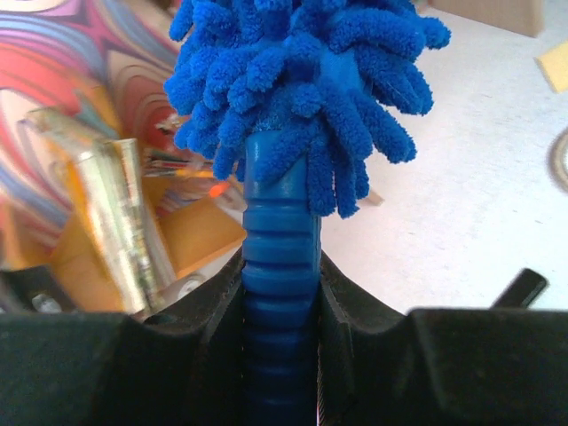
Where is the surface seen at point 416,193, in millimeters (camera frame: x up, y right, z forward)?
(22, 158, 414)

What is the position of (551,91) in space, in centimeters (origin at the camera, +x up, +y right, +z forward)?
(12.5, 27.7, 35.8)

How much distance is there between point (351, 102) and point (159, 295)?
0.40m

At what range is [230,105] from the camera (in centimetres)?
10.2

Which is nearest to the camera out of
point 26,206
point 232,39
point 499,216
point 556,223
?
point 232,39

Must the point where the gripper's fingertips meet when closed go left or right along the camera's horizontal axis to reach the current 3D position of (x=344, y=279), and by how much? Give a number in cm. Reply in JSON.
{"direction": "right", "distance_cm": 2.1}

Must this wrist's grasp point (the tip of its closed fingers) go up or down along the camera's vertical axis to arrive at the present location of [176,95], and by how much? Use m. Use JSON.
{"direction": "up", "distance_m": 0.054}

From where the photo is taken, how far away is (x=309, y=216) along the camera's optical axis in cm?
10.5

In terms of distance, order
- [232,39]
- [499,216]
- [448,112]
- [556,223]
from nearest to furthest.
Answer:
1. [232,39]
2. [556,223]
3. [499,216]
4. [448,112]

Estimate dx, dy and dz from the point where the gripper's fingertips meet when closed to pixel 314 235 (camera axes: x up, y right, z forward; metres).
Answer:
(0.011, 0.011, -0.042)

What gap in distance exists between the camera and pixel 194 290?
3.87 inches

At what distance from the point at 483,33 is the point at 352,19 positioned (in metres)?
0.44

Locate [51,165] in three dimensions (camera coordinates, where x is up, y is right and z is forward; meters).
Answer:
(0.073, -0.362, 0.537)

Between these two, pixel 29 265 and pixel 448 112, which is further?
pixel 448 112

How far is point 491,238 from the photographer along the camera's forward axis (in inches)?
13.78

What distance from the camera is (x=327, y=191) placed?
101mm

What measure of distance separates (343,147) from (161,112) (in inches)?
22.59

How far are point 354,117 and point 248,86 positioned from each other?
0.094 ft

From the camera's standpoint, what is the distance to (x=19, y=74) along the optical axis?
46.9 centimetres

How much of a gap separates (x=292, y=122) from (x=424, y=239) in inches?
13.28

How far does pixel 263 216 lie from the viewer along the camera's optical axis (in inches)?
4.07

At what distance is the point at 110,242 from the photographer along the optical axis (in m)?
0.38

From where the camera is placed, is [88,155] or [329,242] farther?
[329,242]

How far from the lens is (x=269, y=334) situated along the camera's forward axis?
0.335 ft

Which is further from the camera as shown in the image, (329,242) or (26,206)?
(26,206)

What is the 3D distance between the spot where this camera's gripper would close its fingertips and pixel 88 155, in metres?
0.26

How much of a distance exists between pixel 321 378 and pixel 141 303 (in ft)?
1.22
